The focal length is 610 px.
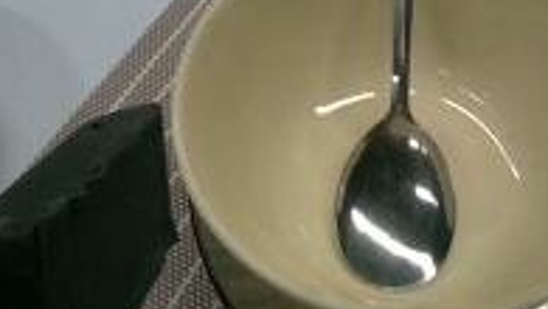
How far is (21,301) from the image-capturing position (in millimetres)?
71

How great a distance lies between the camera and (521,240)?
0.595ft

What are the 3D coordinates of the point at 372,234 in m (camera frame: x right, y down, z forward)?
(0.028, 0.023, 0.174)

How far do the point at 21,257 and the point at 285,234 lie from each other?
0.410 ft

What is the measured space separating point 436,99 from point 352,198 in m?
0.054

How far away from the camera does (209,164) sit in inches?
6.22

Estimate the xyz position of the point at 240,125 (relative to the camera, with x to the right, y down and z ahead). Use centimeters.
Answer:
(-0.9, -0.9, 18.1)

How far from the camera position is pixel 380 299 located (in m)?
0.177

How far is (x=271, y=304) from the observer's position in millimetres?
180

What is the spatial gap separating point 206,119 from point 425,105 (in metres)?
0.084

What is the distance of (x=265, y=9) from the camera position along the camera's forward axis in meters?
0.180

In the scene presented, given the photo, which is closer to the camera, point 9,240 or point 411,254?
point 9,240

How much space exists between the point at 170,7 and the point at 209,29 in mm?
109

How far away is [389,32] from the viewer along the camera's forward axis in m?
0.201

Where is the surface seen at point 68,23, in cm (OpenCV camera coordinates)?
(-8.6, -5.6, 26.9)

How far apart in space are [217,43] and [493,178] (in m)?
0.101

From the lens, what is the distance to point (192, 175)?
0.472 feet

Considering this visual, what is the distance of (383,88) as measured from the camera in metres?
0.211

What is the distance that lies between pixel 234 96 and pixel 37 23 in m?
0.134
